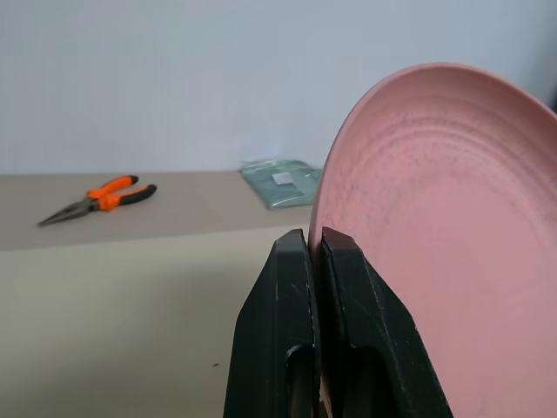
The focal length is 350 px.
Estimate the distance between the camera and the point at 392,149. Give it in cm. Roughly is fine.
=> 15 cm.
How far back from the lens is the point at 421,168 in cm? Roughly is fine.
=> 16 cm.
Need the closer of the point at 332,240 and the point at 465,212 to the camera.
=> The point at 332,240.
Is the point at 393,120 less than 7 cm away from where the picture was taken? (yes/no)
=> No.
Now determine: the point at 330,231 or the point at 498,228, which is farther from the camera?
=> The point at 498,228.
